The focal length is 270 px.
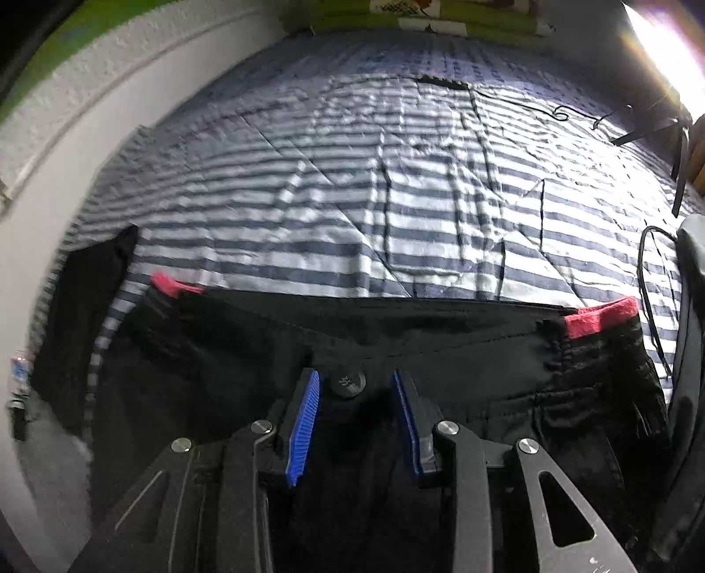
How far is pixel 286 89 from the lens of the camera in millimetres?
343

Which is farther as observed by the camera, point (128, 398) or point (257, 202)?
point (257, 202)

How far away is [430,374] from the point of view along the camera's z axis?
5.10 inches

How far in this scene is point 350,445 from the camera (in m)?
0.12

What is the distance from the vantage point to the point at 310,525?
0.331ft

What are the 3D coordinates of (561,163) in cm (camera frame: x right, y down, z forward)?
(22.3, -14.9, 19.5)

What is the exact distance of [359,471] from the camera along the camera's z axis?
113 millimetres

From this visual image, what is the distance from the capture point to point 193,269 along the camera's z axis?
0.20 metres

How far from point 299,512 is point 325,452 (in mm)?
37

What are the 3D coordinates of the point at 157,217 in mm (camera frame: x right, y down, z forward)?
(-224, -99, 246)

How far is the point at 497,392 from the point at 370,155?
0.694ft

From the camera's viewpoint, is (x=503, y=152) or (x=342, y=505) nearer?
(x=342, y=505)

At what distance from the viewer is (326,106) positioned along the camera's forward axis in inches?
11.00

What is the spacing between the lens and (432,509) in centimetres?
9.7

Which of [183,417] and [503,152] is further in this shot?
[503,152]

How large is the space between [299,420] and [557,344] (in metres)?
0.14

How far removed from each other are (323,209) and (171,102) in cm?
80.1
